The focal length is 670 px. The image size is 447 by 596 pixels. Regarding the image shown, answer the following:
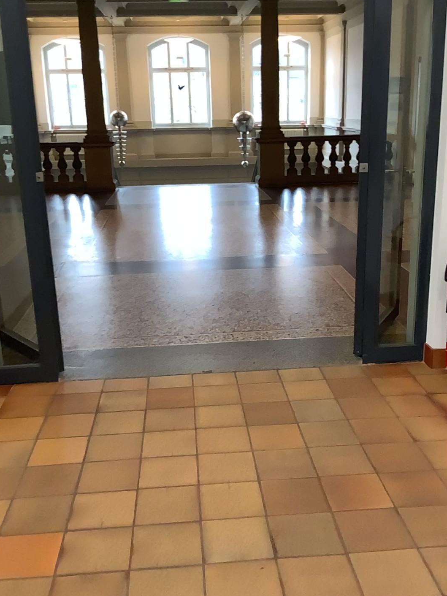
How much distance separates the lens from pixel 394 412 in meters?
3.40

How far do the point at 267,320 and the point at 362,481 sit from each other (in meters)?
2.19

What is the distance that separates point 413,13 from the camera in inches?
166

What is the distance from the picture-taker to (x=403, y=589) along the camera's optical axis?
7.12 ft

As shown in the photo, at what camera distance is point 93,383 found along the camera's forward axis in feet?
12.7

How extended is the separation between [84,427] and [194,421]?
0.54 meters

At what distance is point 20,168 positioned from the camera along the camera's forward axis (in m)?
3.97

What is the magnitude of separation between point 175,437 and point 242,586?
42.0 inches

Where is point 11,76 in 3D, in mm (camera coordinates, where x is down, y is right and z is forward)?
(-1234, -1182, 3786)

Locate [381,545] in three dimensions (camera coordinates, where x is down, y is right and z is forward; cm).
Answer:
(88, 56, 239)

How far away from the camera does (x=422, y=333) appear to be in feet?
13.3

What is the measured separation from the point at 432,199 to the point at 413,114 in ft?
2.82

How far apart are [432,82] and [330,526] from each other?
2.45m

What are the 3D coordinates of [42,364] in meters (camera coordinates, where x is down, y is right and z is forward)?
(0.39, -1.05, 3.97)

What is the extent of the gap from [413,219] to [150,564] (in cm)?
294

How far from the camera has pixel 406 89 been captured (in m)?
4.41

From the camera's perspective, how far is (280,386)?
3732 mm

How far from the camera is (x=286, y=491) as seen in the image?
275 centimetres
